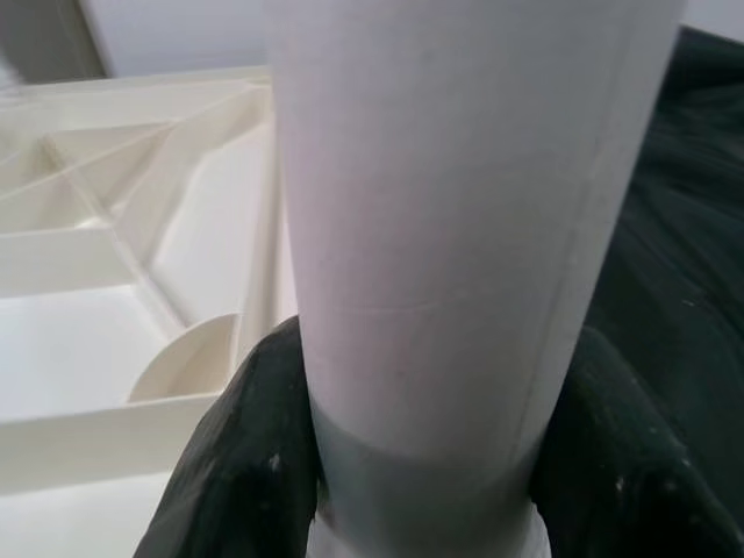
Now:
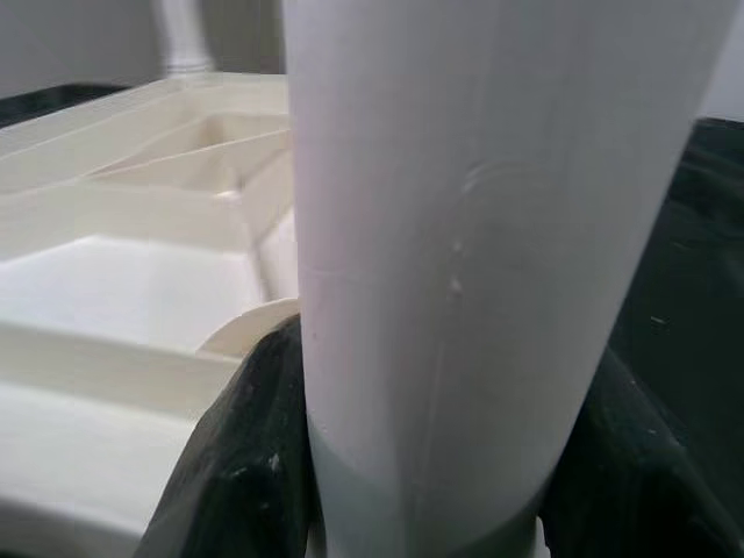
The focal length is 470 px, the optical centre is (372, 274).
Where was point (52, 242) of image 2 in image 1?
out of view
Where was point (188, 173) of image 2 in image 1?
[37, 208]
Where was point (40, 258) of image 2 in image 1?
out of view
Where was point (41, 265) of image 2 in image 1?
out of view
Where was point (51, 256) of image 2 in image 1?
out of view
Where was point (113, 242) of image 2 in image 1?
out of view
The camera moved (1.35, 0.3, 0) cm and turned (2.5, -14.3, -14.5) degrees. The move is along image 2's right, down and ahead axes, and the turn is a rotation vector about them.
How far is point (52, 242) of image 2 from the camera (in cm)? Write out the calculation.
Same point in image 1: out of view, so can't triangulate
Depth by eye ≈ 25.5 cm
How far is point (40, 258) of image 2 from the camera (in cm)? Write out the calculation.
Same point in image 1: out of view, so can't triangulate
Depth by eye ≈ 24.4 cm
